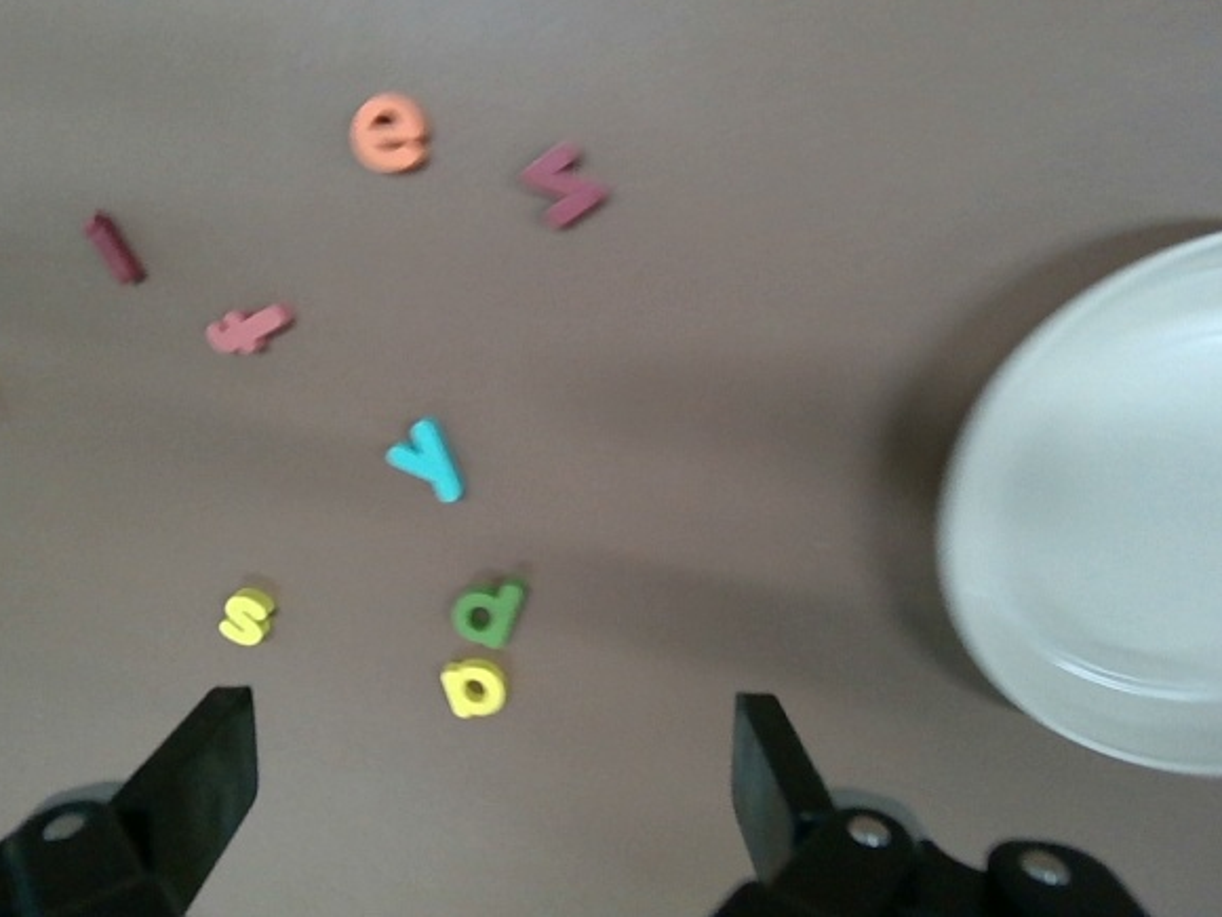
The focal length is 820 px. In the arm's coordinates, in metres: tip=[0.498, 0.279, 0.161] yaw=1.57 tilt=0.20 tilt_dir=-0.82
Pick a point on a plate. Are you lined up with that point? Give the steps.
Plate: pixel (1081, 511)
Going straight down, the gripper lands at: (587, 457)
Error right in the image ≈ 0.183 m
Error up in the image ≈ -0.013 m
Image right, in the arm's axes = (cos(yaw), sin(yaw)) = (cos(1.57), sin(1.57)) = (0.001, 1.000)
Image up, in the arm's axes = (-sin(yaw), cos(yaw)) = (-1.000, 0.001)
Move = error right · image right + error up · image up = 0.183 · (0.001, 1.000) + (-0.013) · (-1.000, 0.001) = (0.013, 0.183) m
Goal = tip + move = (0.498, 0.279) + (0.013, 0.183) = (0.511, 0.462) m
Distance to move = √(0.013² + 0.183²) = 0.183 m
Lined up (within 0.02 m)? 0.183 ≥ 0.02, so no
